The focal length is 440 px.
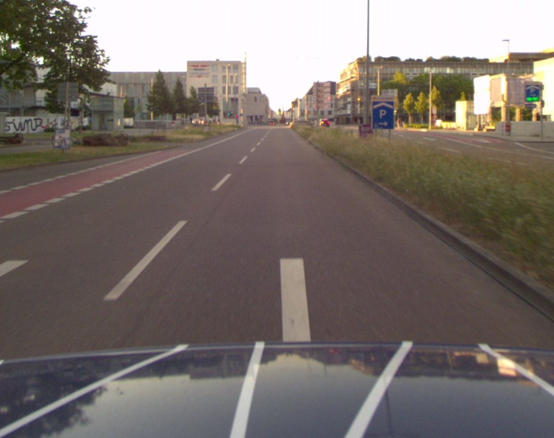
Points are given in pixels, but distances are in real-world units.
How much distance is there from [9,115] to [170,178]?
5150 centimetres

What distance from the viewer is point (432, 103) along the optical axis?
6261 cm

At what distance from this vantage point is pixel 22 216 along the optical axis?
8037mm

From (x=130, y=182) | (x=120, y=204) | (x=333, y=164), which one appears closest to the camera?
(x=120, y=204)

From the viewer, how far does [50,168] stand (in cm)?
1635

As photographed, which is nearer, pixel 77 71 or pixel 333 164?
pixel 333 164

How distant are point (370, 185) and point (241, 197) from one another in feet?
9.70

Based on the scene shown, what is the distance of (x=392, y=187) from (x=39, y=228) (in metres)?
6.46

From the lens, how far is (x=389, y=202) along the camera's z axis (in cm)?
820

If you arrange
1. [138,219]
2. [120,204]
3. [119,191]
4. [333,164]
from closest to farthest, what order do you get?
[138,219]
[120,204]
[119,191]
[333,164]

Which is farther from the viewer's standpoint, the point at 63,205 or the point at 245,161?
the point at 245,161

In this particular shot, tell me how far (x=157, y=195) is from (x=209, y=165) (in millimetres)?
6134

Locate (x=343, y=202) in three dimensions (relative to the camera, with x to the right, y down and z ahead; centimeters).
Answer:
(128, -37, 882)

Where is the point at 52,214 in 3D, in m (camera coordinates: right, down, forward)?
(-4.20, -0.10, 8.13)

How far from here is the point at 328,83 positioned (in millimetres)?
43374

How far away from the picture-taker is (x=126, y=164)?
17264 mm

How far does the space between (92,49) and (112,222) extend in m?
17.3

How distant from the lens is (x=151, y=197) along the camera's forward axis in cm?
979

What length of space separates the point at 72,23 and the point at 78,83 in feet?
10.1

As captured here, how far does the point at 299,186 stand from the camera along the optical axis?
11039 mm

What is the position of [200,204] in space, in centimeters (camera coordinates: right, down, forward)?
(-156, -33, 888)

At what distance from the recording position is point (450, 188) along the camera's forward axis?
7.51m

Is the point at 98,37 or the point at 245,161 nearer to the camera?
the point at 245,161
